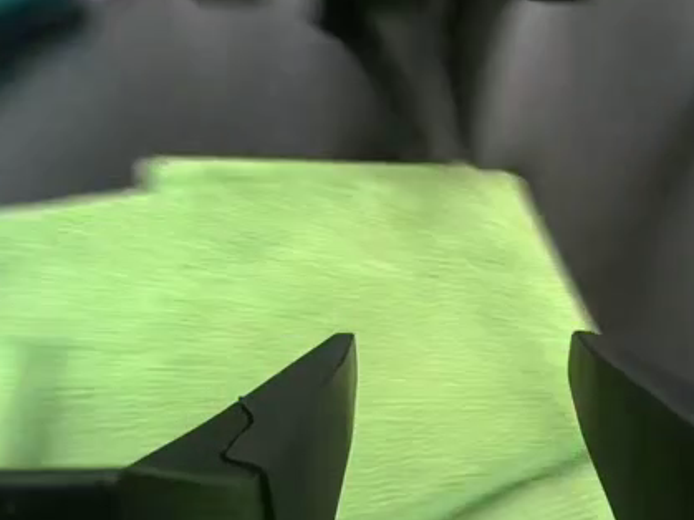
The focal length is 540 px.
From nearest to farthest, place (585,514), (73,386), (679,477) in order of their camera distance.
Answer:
1. (679,477)
2. (585,514)
3. (73,386)

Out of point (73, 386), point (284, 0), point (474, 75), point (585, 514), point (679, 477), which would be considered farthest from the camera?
point (284, 0)

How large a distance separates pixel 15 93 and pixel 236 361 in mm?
202

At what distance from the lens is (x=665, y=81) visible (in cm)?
31.8

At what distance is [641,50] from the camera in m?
0.343

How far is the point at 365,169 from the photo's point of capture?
234 millimetres

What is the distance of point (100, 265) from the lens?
0.201 metres

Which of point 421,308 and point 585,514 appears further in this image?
point 421,308

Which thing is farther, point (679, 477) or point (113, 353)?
point (113, 353)

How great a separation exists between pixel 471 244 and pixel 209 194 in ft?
0.351

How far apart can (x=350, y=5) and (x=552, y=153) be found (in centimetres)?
13.2

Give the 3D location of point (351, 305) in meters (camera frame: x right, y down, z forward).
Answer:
(0.002, 0.016, 0.190)

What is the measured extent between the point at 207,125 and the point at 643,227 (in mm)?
216

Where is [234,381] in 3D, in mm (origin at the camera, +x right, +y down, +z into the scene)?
(-34, 38, 171)

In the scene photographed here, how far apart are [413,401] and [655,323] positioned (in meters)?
0.111

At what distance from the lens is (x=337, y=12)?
211 millimetres

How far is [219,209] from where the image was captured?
0.721ft

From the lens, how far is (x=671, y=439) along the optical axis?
66 millimetres

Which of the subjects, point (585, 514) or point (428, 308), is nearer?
point (585, 514)

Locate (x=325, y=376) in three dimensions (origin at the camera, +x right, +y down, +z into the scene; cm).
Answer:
(-0.3, 1.8, 8.4)

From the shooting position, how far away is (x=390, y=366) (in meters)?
0.174

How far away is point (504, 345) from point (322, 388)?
11.7 centimetres

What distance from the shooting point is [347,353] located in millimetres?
96
